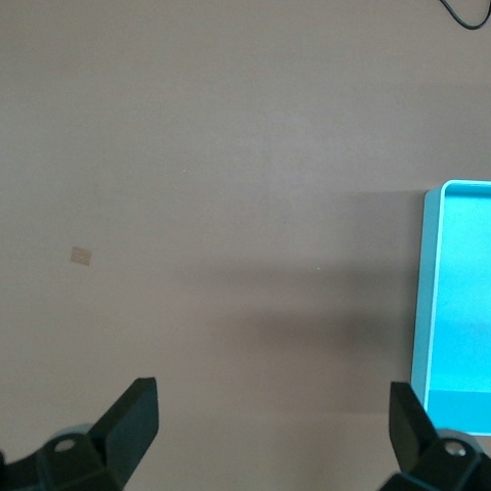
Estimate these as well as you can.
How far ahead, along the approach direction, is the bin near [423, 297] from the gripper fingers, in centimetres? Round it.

approx. 37 centimeters

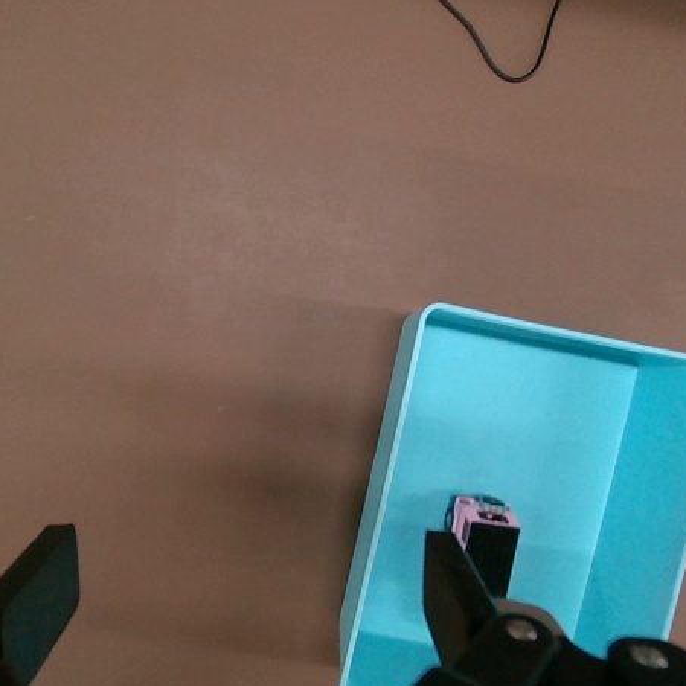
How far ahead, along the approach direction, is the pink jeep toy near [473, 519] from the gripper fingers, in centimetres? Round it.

approx. 31 centimeters

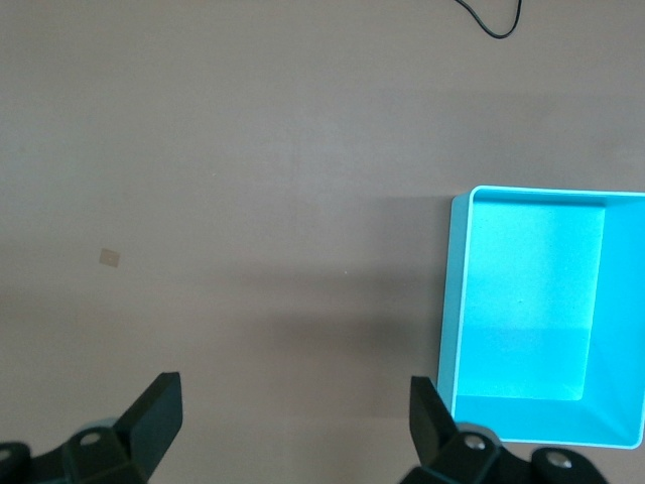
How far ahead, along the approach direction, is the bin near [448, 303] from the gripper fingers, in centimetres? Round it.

approx. 37 centimeters

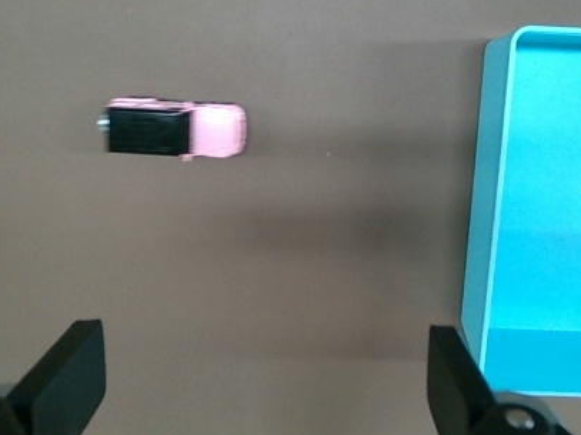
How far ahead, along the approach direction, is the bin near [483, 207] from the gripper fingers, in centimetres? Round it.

approx. 34 centimeters

